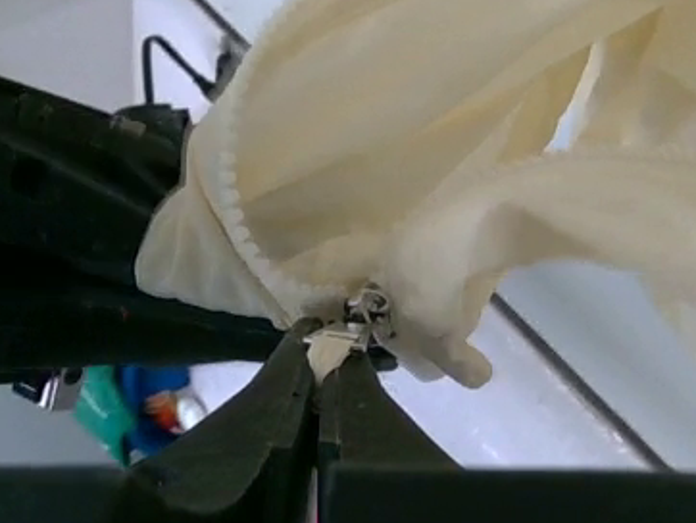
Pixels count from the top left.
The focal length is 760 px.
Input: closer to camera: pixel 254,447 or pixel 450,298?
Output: It's pixel 254,447.
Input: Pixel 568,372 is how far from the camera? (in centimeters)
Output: Somewhere near 39.6 cm.
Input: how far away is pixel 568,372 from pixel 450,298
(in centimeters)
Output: About 27.9 cm apart.
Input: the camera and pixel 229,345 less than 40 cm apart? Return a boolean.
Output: true
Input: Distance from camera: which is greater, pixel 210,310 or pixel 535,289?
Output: Pixel 535,289, it's more distant.
